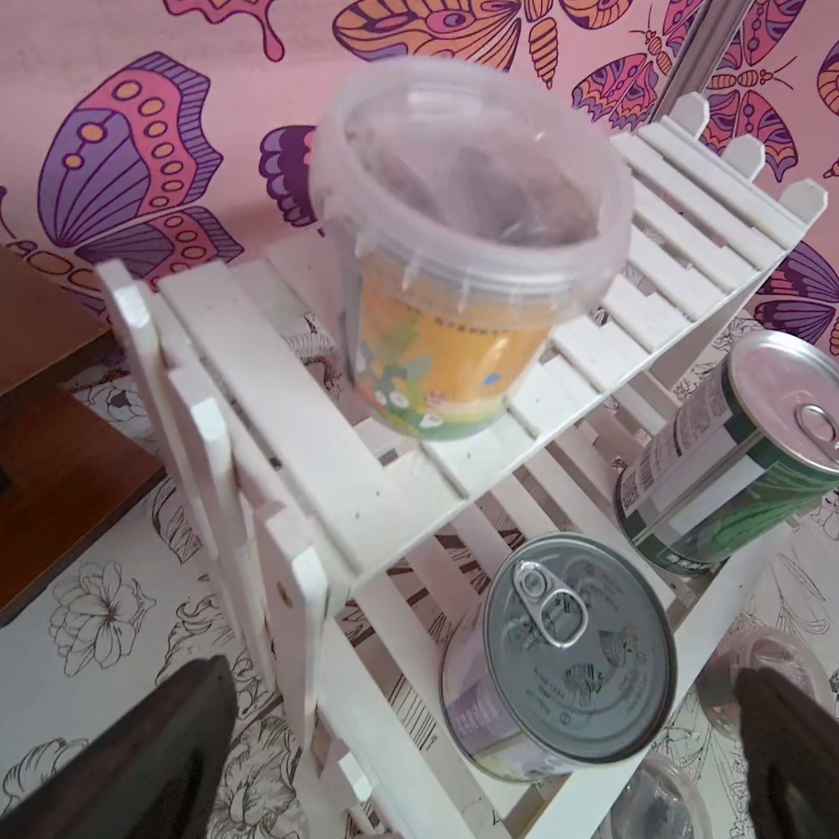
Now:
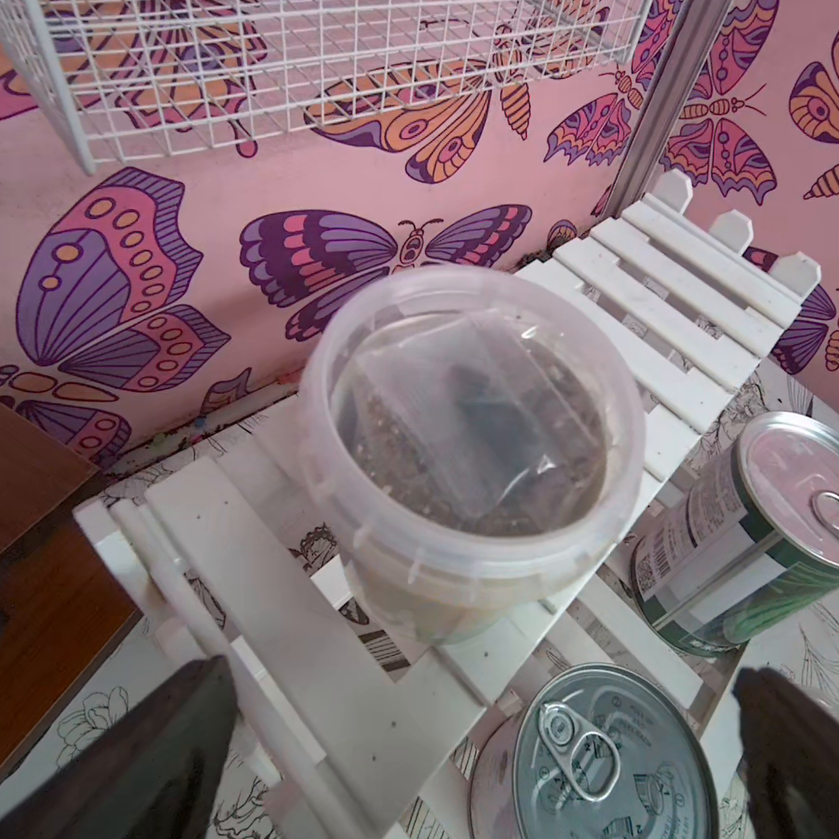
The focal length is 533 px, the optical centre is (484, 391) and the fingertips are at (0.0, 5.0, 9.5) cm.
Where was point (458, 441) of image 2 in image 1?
[462, 195]
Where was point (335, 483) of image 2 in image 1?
[346, 192]
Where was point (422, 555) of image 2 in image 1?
[420, 253]
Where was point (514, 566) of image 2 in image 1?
[505, 279]
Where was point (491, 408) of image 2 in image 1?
[495, 181]
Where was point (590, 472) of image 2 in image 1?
[578, 237]
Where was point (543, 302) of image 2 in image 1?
[549, 113]
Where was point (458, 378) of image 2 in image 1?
[465, 155]
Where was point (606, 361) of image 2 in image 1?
[605, 171]
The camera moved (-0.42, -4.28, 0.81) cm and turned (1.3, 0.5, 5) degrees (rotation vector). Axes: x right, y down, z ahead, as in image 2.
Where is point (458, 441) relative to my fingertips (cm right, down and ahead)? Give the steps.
Same point in image 1: (462, 195)
Lens distortion: small
Corrected for the turn = (462, 195) rotated by (-1.3, -0.5, -5) degrees = (441, 211)
Disparity in y = 211 - 441 = -230 px
Pixels from centre = 211 - 391 = -180 px
Depth = (focal length * move down - pixels from centre * move ahead) / disparity = (533 * (-4.28) - (-180) * 0.81) / (-230) = (-2281.24 - (-145.8)) / (-230) = -2135.44 / (-230) = 9.3 cm
Right of the camera = (x - centre x) * depth / focal length = (458 - 484) * 9.3 / 533 = -0.5 cm
Down from the camera = (y - centre y) * depth / focal length = (441 - 391) * 9.3 / 533 = 0.9 cm
From the fingertips = (right, down, depth) - fingertips = (-0.5, 0.9, 9.3) - (0.0, 5.0, 9.5) = (-0.5, -4.1, -0.2) cm
Between the fingers? no
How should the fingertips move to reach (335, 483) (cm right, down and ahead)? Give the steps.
Same point in image 1: (346, 192)
Lens distortion: small, but non-square pixels can throw off triangulation
Depth by eye: about 8.5 cm
Right of the camera = (x - centre x) * depth / focal length = (335 - 484) * 8.5 / 533 = -2.4 cm
Down from the camera = (y - centre y) * depth / focal length = (483 - 391) * 8.5 / 533 = 1.5 cm
From the fingertips = (right, down, depth) - fingertips = (-2.4, 1.5, 8.5) - (0.0, 5.0, 9.5) = (-2.4, -3.5, -1.0) cm
Between the fingers? no
